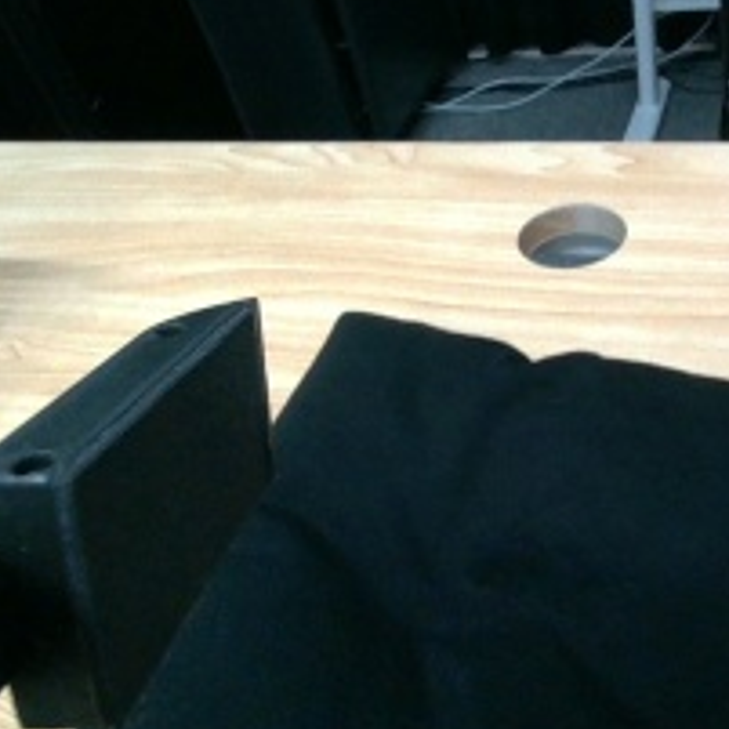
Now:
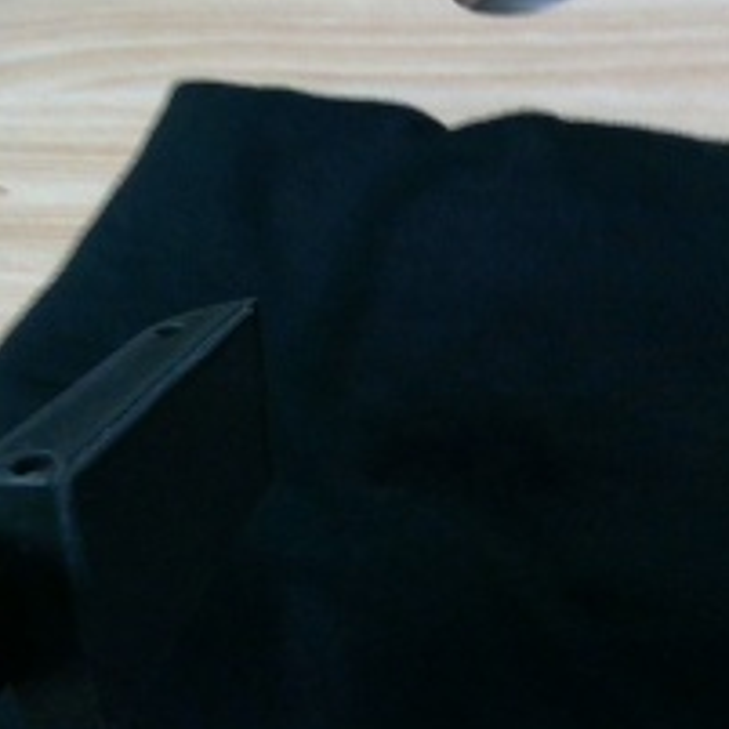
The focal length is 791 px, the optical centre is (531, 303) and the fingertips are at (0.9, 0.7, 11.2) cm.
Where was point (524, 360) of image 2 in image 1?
[577, 510]
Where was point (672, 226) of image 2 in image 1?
[671, 431]
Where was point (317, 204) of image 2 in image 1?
[446, 404]
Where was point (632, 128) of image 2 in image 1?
[647, 365]
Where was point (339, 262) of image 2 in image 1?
[459, 443]
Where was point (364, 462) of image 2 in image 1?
[473, 568]
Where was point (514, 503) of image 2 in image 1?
[569, 597]
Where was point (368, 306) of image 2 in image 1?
[478, 472]
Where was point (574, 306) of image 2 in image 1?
[609, 478]
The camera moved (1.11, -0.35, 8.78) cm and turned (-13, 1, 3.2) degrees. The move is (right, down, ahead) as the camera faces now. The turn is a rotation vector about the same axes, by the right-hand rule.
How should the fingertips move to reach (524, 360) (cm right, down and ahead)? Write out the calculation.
Same point in image 1: (577, 510)
Lens distortion: small
Corrected for the turn = (577, 510) rotated by (13, -1, -3.2) degrees = (568, 324)
Parallax in x = 568 − 524 = 44 px
Pixels from centre = 568 − 531 = 37 px
Depth = (focal length × move right − pixels from centre × move ahead) ÷ parallax = (791 × 1.11 − 37 × 8.78) ÷ 44 = (878.01 − 324.86) ÷ 44 = 553.15 ÷ 44 = 12.6 cm
Right of the camera = (x − centre x) × depth ÷ focal length = (524 − 531) × 12.6 ÷ 791 = -0.1 cm
Down from the camera = (y − centre y) × depth ÷ focal length = (360 − 303) × 12.6 ÷ 791 = 0.9 cm
Offset = (right, down, depth) − fingertips = (-0.1, 0.9, 12.6) − (0.9, 0.7, 11.2) = (-1.0, 0.2, 1.4) cm
If I closed now, would that point be between the fingertips? maybe
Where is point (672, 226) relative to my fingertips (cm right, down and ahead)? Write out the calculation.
Same point in image 1: (671, 431)
Lens distortion: small
Corrected for the turn = (671, 431) rotated by (13, -1, -3.2) degrees = (657, 243)
Parallax in y = 243 − 226 = 17 px
Pixels from centre = 243 − 303 = -60 px
Depth = (focal length × move down − pixels from centre × move ahead) ÷ parallax = (791 × (-0.35) − (-60) × 8.78) ÷ 17 = (-276.85 − (-526.8)) ÷ 17 = 249.95 ÷ 17 = 14.7 cm
Right of the camera = (x − centre x) × depth ÷ focal length = (672 − 531) × 14.7 ÷ 791 = 2.6 cm
Down from the camera = (y − centre y) × depth ÷ focal length = (226 − 303) × 14.7 ÷ 791 = -1.4 cm
Offset = (right, down, depth) − fingertips = (2.6, -1.4, 14.7) − (0.9, 0.7, 11.2) = (1.7, -2.1, 3.5) cm
If I closed now, would that point be between the fingertips? no
